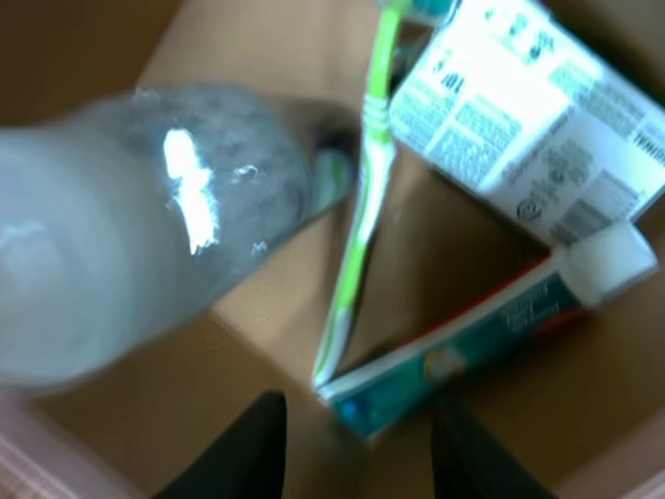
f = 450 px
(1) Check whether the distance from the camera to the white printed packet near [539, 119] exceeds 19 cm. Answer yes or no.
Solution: No.
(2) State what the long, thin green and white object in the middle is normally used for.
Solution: brushing teeth
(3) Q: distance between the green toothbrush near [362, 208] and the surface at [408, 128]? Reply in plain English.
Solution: Around 3.8 cm.
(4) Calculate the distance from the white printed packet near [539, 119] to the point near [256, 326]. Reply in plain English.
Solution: Roughly 14.4 cm.
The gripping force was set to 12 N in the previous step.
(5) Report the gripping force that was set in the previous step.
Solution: 12 N
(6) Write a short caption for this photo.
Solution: A gripper reaches over toiletries and a white printed box on a brown surface.
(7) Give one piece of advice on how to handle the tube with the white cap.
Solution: Grip it gently around the middle so that its contents aren't squeezed out.
